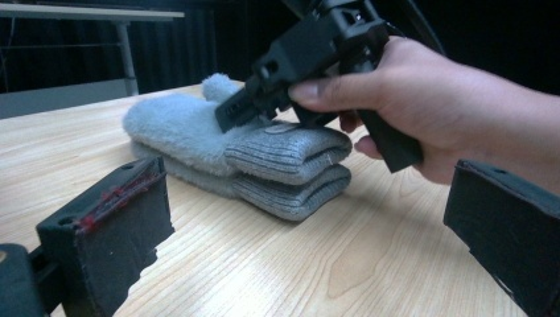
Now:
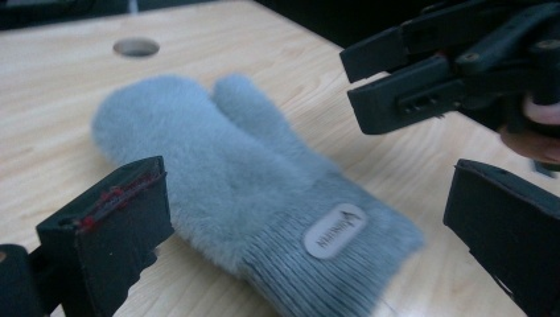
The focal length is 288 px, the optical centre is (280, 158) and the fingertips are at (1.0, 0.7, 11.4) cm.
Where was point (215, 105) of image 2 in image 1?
[207, 99]
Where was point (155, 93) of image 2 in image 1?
[166, 97]
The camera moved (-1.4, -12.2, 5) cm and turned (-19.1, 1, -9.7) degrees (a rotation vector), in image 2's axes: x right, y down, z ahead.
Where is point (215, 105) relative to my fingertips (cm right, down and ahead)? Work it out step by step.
Same point in image 1: (207, 99)
Lens distortion: small
With the camera's turn undone = (207, 99) rotated by (19.1, -1, 9.7) degrees = (212, -28)
Parallax in y = -28 - 105 = -133 px
Pixels from centre = -28 - 158 = -186 px
Depth = (focal length * move down - pixels from centre * move ahead) / parallax = (288 * (-12.2) - (-186) * 5) / (-133) = (-3513.6 - (-930)) / (-133) = -2583.6 / (-133) = 19.4 cm
Right of the camera = (x - centre x) * depth / focal length = (215 - 280) * 19.4 / 288 = -4.4 cm
Down from the camera = (y - centre y) * depth / focal length = (105 - 158) * 19.4 / 288 = -3.6 cm
Offset = (right, down, depth) - fingertips = (-4.4, -3.6, 19.4) - (1.0, 0.7, 11.4) = (-5.4, -4.3, 8.0) cm
Between the fingers? no
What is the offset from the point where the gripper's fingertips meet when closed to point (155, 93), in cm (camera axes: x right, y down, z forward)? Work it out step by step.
Same point in image 1: (166, 97)
Lens distortion: small
With the camera's turn undone = (166, 97) rotated by (19.1, -1, 9.7) degrees = (165, -39)
Parallax in y = -39 - 93 = -132 px
Pixels from centre = -39 - 158 = -197 px
Depth = (focal length * move down - pixels from centre * move ahead) / parallax = (288 * (-12.2) - (-197) * 5) / (-132) = (-3513.6 - (-985)) / (-132) = -2528.6 / (-132) = 19.2 cm
Right of the camera = (x - centre x) * depth / focal length = (155 - 280) * 19.2 / 288 = -8.3 cm
Down from the camera = (y - centre y) * depth / focal length = (93 - 158) * 19.2 / 288 = -4.3 cm
Offset = (right, down, depth) - fingertips = (-8.3, -4.3, 19.2) - (1.0, 0.7, 11.4) = (-9.3, -5.0, 7.8) cm
Between the fingers? no
